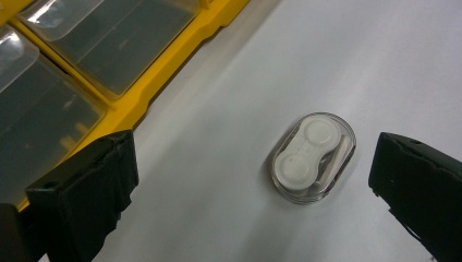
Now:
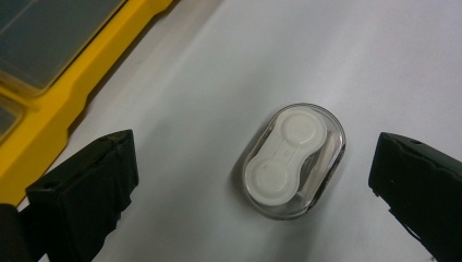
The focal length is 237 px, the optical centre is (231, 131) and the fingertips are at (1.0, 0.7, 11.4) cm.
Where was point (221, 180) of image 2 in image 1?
[254, 171]
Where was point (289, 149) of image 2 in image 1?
[310, 147]
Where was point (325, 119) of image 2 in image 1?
[340, 125]
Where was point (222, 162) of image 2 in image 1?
[255, 156]
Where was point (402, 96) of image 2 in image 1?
[406, 110]
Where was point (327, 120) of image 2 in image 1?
[341, 126]
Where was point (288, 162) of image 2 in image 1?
[309, 156]
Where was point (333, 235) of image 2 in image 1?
[345, 219]
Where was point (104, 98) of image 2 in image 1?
[159, 104]
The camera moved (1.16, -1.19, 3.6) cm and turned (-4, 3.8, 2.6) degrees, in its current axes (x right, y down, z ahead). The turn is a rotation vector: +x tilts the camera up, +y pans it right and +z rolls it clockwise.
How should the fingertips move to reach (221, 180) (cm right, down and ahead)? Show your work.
Match in image 1: (254, 171)
Lens distortion: small
Without the rotation = (254, 171) rotated by (4, -3.8, -2.6) degrees = (239, 153)
Shift in y = 153 - 180 = -27 px
Pixels from centre = 153 - 131 = 22 px
Depth = (focal length × move down - pixels from centre × move ahead) / shift = (237 × (-1.19) - 22 × 3.6) / (-27) = (-282.03 - 79.2) / (-27) = -361.23 / (-27) = 13.4 cm
Right of the camera = (x - centre x) × depth / focal length = (221 - 231) × 13.4 / 237 = -0.6 cm
Down from the camera = (y - centre y) × depth / focal length = (180 - 131) × 13.4 / 237 = 2.8 cm
Offset = (right, down, depth) - fingertips = (-0.6, 2.8, 13.4) - (1.0, 0.7, 11.4) = (-1.6, 2.1, 2.0) cm
Between the fingers? no
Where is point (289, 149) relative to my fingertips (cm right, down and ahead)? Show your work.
Match in image 1: (310, 147)
Lens distortion: small
Without the rotation = (310, 147) rotated by (4, -3.8, -2.6) degrees = (293, 127)
Shift in y = 127 - 149 = -22 px
Pixels from centre = 127 - 131 = -4 px
Depth = (focal length × move down - pixels from centre × move ahead) / shift = (237 × (-1.19) - (-4) × 3.6) / (-22) = (-282.03 - (-14.4)) / (-22) = -267.63 / (-22) = 12.2 cm
Right of the camera = (x - centre x) × depth / focal length = (289 - 231) × 12.2 / 237 = 3.0 cm
Down from the camera = (y - centre y) × depth / focal length = (149 - 131) × 12.2 / 237 = 0.9 cm
Offset = (right, down, depth) - fingertips = (3.0, 0.9, 12.2) - (1.0, 0.7, 11.4) = (2.0, 0.2, 0.8) cm
Between the fingers? maybe
